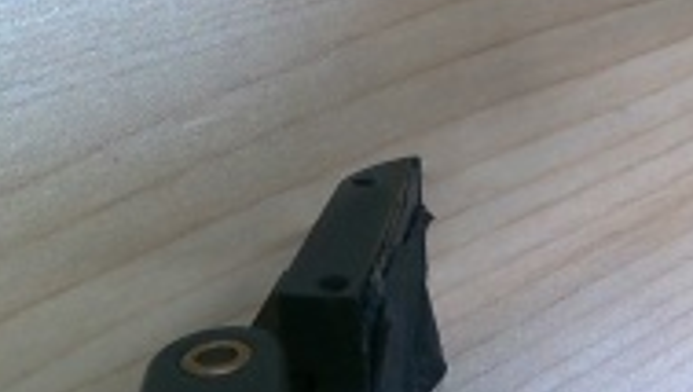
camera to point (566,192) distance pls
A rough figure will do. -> 5 inches
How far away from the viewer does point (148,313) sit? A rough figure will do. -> 5 inches
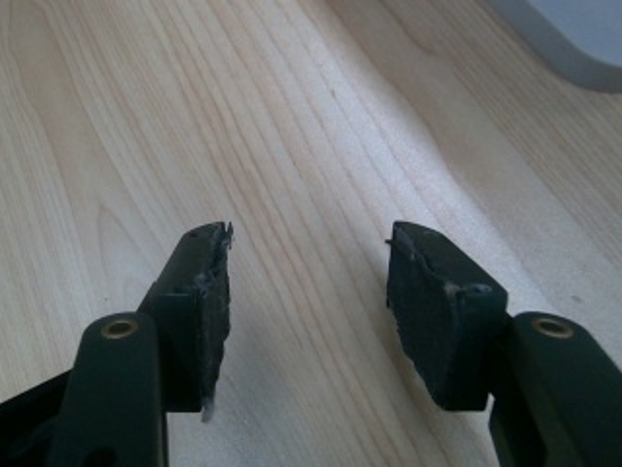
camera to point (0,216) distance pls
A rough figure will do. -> 6 inches
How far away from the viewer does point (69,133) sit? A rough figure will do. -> 6 inches
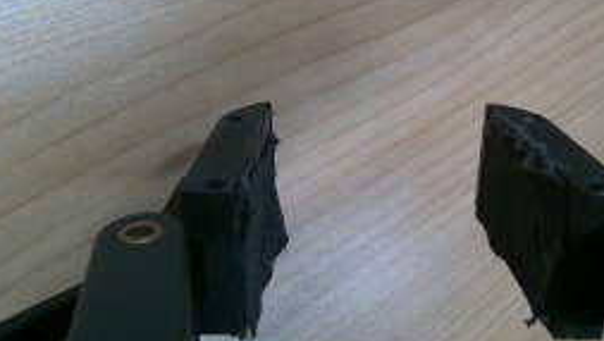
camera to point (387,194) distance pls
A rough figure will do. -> 6 inches
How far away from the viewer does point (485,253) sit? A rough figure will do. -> 6 inches
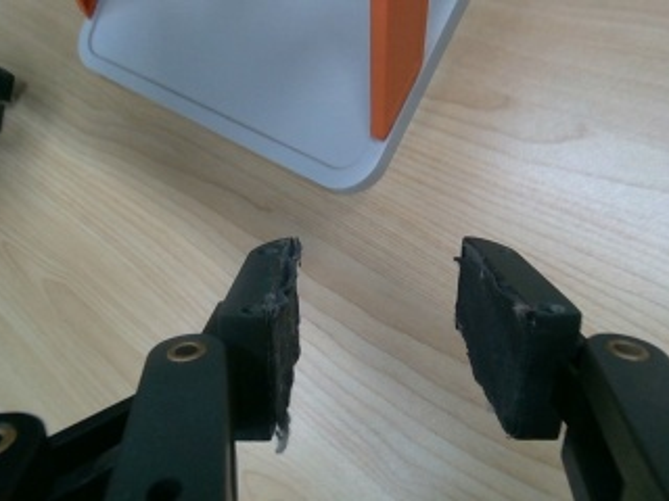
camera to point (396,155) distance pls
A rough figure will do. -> 8 inches
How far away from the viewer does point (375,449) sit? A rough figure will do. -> 8 inches
